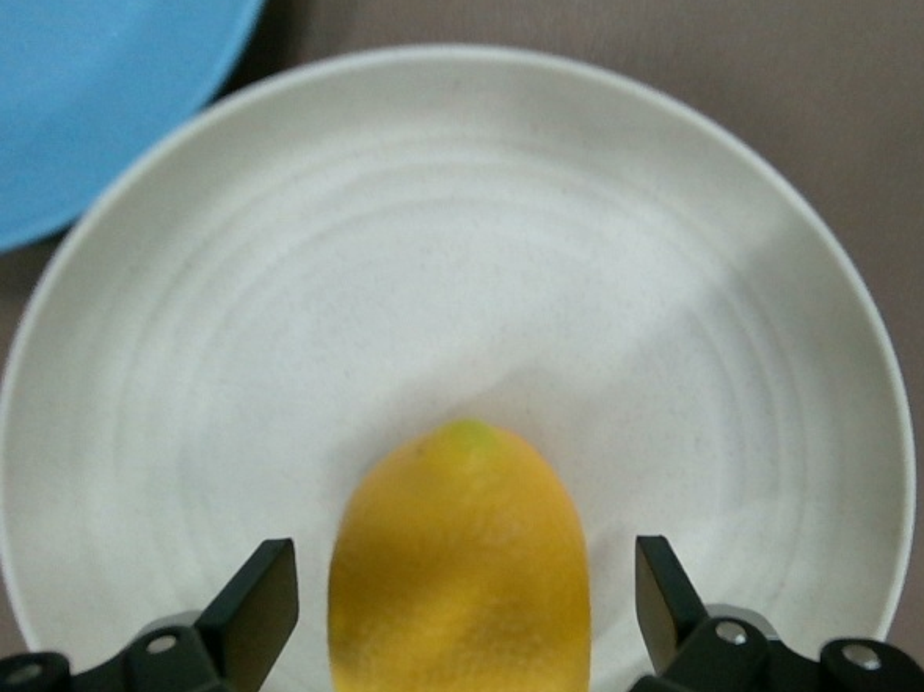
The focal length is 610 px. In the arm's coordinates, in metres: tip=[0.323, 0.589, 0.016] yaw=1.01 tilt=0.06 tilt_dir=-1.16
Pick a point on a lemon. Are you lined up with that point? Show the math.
Lemon: at (457, 568)
Spot straight below the gripper: (466, 549)
Offset right in the picture ≈ 0.001 m
Offset up in the picture ≈ 0.015 m (measured parallel to the ground, though from here the point appears below the landing spot)
Picture right, in the arm's axes = (cos(yaw), sin(yaw)) = (cos(1.01), sin(1.01)) = (0.532, 0.847)
Picture up, in the arm's axes = (-sin(yaw), cos(yaw)) = (-0.847, 0.532)
Move = offset right × picture right + offset up × picture up = 0.001 × (0.532, 0.847) + 0.015 × (-0.847, 0.532) = (-0.012, 0.009) m
Goal = tip + move = (0.323, 0.589) + (-0.012, 0.009) = (0.311, 0.598) m
Distance to move = √((-0.012)² + 0.009²) = 0.015 m
Lined up (within 0.02 m)? 0.015 < 0.02, so yes
